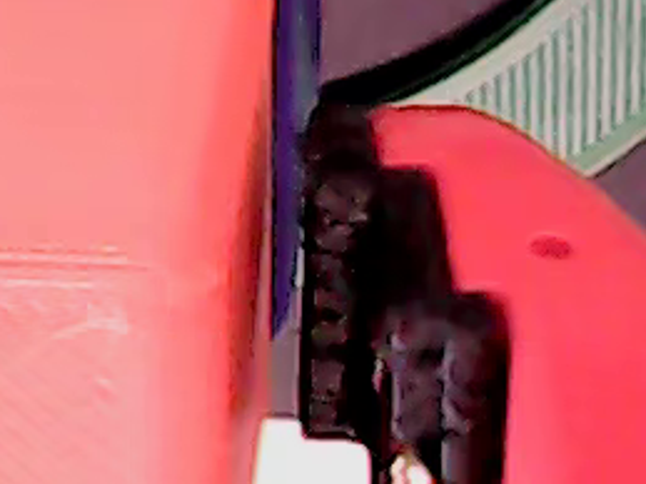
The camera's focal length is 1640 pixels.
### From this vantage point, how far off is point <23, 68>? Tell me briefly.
Looks like 10.7 cm.

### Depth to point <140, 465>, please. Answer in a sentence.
Point <140, 465> sits about 10.3 cm away.

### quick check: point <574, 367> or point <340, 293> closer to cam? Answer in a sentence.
Point <574, 367> is closer.

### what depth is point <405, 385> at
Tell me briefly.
10.3 cm from the camera.

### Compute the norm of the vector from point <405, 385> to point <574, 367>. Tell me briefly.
Just about 1.1 cm.

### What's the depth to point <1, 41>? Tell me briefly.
Roughly 10.9 cm from the viewpoint.

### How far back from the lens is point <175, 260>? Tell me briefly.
Estimated at 9.9 cm.

